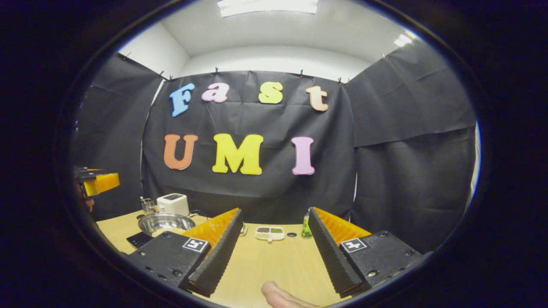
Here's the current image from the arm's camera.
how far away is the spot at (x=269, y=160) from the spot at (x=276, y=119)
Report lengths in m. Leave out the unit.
0.359
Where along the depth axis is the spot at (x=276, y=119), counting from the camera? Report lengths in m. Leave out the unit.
1.025
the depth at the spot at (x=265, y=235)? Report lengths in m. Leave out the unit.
0.617
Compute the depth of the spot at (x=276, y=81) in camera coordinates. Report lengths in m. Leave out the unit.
1.072
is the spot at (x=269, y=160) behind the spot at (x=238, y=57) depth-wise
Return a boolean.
false
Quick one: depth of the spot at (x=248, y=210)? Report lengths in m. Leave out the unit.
0.924
